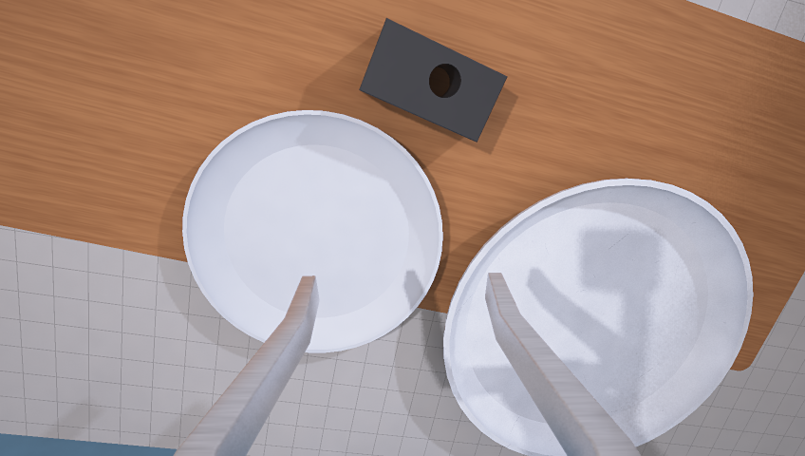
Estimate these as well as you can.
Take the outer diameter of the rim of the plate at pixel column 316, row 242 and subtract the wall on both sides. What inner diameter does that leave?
Around 0.144 m.

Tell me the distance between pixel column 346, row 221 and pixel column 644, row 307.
Around 0.210 m.

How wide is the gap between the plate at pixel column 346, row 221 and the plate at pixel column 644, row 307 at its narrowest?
Around 0.015 m.

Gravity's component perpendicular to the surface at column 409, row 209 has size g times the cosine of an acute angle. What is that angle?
Around 22°.

